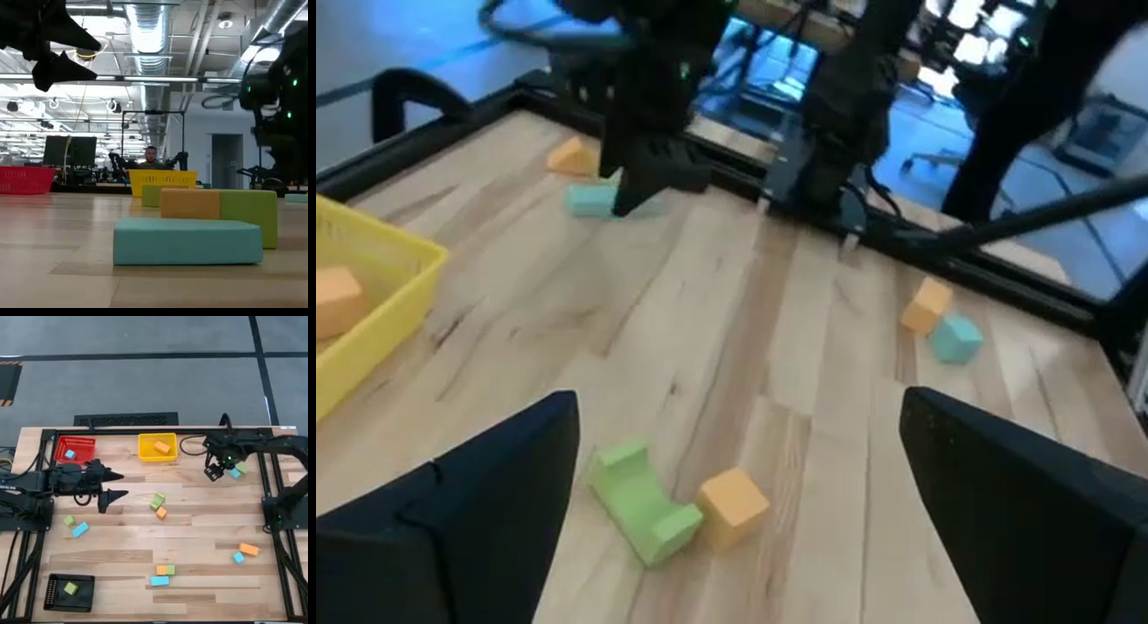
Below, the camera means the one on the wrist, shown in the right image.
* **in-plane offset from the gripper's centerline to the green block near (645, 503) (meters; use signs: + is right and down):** (-0.03, +0.14)
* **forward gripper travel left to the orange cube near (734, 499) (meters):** 0.16
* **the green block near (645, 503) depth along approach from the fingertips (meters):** 0.16
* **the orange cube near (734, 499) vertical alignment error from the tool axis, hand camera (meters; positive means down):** +0.14
